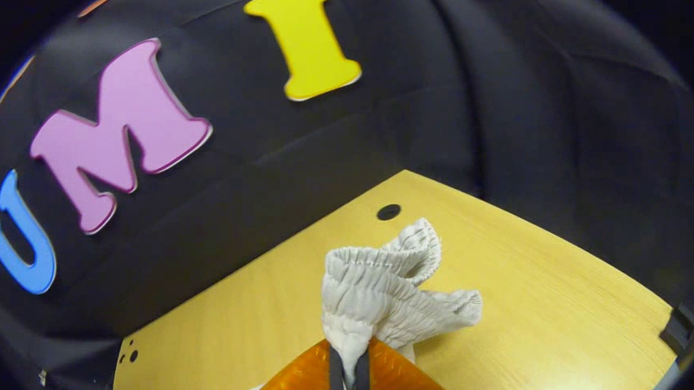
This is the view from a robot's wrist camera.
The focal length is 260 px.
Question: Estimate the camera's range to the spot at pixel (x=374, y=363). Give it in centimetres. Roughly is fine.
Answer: Estimated at 9 cm.

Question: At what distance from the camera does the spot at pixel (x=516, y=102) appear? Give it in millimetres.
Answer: 520 mm or so.

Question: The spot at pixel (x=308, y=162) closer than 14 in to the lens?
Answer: No.

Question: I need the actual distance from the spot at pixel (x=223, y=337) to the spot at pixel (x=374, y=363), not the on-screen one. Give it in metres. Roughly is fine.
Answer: It comes to 0.49 m.

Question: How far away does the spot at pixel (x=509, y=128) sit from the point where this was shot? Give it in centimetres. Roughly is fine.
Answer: Around 57 cm.

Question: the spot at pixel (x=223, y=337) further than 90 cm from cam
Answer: No.

